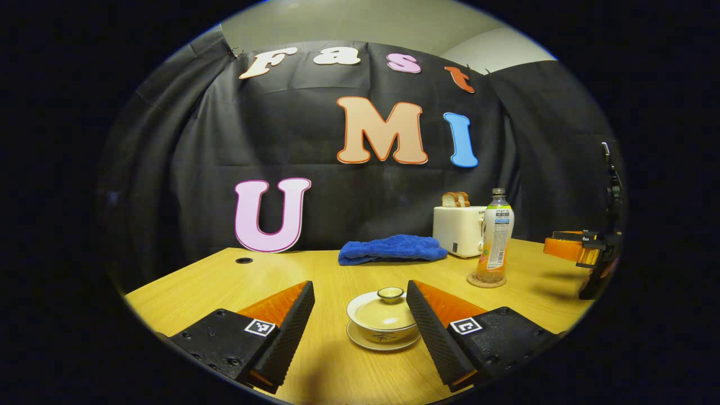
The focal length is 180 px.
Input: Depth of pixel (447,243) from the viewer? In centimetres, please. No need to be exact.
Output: 52 cm
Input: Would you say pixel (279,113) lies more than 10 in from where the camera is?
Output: Yes
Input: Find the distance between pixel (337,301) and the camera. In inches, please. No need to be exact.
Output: 10 in
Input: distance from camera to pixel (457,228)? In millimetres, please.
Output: 470 mm
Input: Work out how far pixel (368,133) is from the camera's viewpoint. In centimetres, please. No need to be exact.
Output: 65 cm
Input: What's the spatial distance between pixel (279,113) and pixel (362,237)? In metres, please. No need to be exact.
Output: 0.67 m
